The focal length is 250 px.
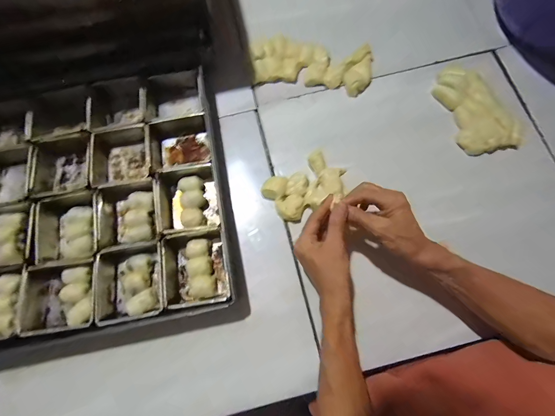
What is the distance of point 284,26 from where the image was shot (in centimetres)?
61.8

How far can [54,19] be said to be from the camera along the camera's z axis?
39.3 cm

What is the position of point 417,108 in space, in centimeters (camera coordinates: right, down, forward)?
(28.3, -20.1, 50.9)

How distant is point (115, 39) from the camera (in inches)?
17.18

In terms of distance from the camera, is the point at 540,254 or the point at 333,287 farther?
the point at 540,254

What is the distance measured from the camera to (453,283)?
325 mm

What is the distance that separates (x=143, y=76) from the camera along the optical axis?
0.483 metres

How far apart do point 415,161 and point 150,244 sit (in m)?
0.568

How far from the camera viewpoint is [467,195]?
1.683ft

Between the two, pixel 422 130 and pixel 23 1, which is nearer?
pixel 23 1

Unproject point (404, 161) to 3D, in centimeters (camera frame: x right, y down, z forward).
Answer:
(29.5, -10.8, 58.4)

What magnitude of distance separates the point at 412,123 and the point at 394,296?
35.9cm

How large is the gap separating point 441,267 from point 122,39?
2.019 ft

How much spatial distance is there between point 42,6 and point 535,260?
0.925 metres

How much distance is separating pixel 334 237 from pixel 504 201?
374 millimetres

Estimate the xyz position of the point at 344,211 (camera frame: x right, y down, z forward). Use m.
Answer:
(0.089, 0.005, 0.335)

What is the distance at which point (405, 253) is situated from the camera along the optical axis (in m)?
0.331

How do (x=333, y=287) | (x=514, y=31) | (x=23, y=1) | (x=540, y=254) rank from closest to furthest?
(x=333, y=287)
(x=23, y=1)
(x=540, y=254)
(x=514, y=31)

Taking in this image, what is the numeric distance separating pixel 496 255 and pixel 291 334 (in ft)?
1.472

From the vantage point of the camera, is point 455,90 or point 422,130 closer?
point 455,90

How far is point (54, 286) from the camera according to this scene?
1.360 feet

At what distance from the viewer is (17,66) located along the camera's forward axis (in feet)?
1.354

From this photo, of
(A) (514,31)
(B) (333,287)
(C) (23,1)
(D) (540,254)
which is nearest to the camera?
(B) (333,287)
